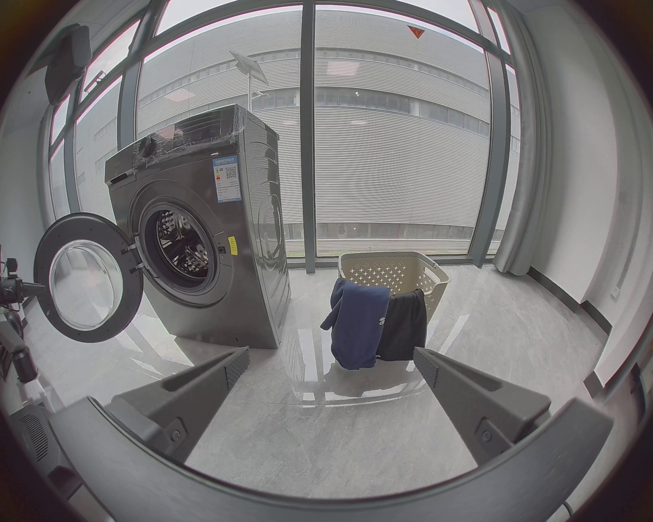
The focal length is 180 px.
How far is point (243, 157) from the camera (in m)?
0.363
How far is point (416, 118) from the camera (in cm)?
91.5
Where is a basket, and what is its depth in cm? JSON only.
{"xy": [399, 272], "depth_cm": 76.4}
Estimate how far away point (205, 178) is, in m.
0.364
